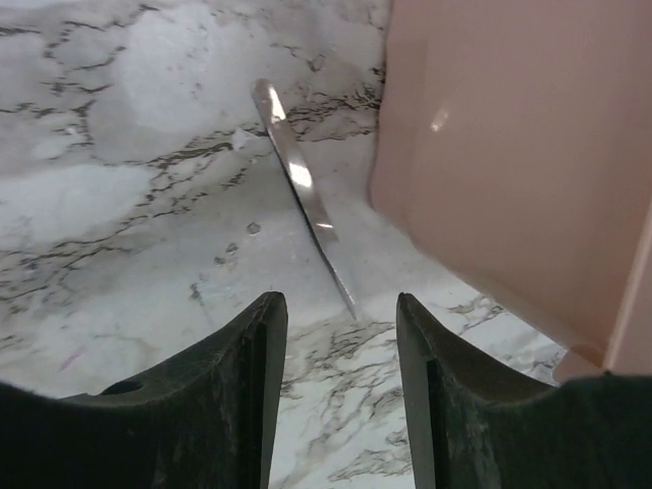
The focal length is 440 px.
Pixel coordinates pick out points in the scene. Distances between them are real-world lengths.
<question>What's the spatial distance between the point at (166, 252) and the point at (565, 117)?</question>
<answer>~0.144 m</answer>
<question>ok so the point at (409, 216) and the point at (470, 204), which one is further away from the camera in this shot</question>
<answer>the point at (409, 216)</answer>
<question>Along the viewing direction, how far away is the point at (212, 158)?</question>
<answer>~0.173 m</answer>
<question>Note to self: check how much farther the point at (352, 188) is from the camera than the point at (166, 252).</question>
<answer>~0.029 m</answer>
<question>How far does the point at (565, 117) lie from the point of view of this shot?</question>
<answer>~0.098 m</answer>
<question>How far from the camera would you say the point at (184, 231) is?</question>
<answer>~0.177 m</answer>
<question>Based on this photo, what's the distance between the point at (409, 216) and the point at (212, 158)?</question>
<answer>~0.079 m</answer>
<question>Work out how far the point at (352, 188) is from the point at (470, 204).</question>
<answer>~0.079 m</answer>
